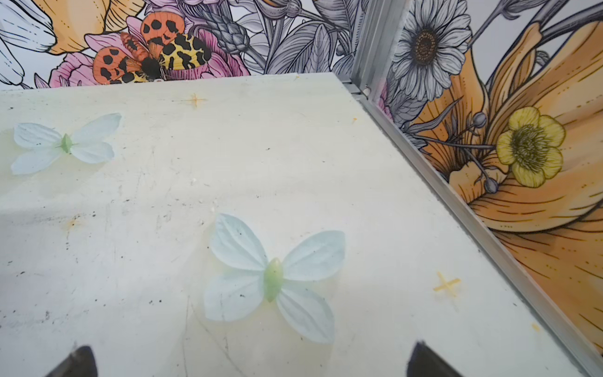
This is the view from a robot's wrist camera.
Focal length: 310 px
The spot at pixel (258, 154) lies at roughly 12 inches from the camera.
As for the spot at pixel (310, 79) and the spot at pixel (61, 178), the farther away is the spot at pixel (310, 79).
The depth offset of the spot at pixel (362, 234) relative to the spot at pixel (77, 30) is -3 inches.
